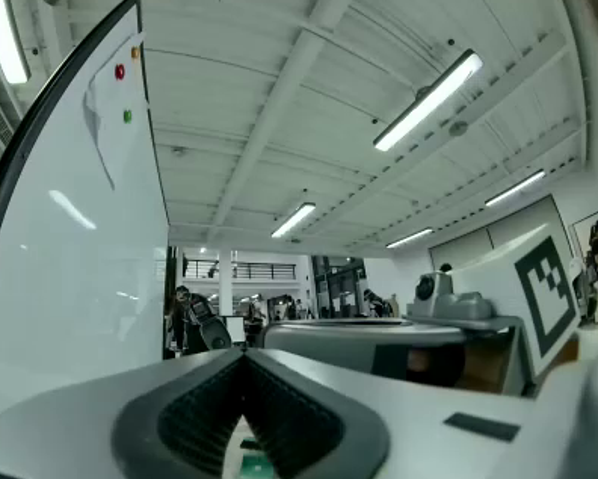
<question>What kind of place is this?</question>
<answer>A large indoor workshop or lab</answer>
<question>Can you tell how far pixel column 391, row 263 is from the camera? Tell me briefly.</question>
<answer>It's 4.59 metres away.</answer>
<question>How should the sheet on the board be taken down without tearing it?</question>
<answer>Remove what's holding it first, then lift gently</answer>
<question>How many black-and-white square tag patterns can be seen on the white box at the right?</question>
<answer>There is one black-and-white tag pattern on the box.</answer>
